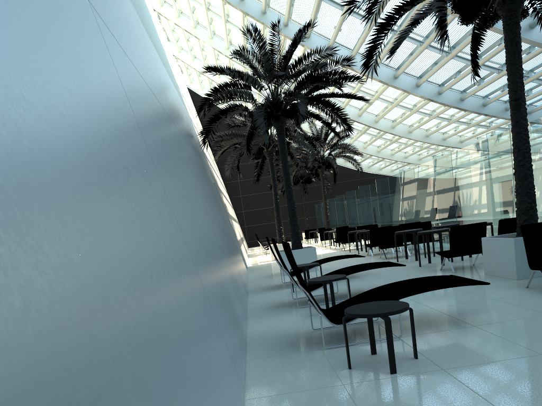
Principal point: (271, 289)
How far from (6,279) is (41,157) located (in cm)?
60

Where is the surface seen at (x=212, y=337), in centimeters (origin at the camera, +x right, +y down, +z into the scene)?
(-42, 34, 329)

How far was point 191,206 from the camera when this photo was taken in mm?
5286

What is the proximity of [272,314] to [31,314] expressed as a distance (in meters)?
6.21

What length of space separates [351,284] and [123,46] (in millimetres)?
5960

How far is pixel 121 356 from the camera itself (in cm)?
144

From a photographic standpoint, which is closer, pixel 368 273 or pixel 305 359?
pixel 305 359

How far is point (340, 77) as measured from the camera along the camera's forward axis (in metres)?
12.4

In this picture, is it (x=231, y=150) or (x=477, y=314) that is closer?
(x=477, y=314)

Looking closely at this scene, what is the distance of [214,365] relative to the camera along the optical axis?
2956mm

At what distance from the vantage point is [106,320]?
1427mm

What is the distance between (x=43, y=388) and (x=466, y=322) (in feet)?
16.1

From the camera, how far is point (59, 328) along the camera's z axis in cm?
111

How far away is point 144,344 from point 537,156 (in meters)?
9.51

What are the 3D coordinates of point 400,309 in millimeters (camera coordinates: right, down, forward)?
(1065, 171, 3799)

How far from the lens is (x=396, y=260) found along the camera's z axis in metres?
12.4

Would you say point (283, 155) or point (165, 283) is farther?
point (283, 155)

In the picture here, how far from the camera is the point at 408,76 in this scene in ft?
60.5

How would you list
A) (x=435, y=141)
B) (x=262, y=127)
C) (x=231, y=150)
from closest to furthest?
(x=262, y=127) → (x=435, y=141) → (x=231, y=150)

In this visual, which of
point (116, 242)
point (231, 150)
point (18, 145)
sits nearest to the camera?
point (18, 145)

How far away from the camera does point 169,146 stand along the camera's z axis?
17.4ft

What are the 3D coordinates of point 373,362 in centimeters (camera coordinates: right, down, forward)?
(92, 66, 416)

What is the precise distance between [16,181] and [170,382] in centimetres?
97
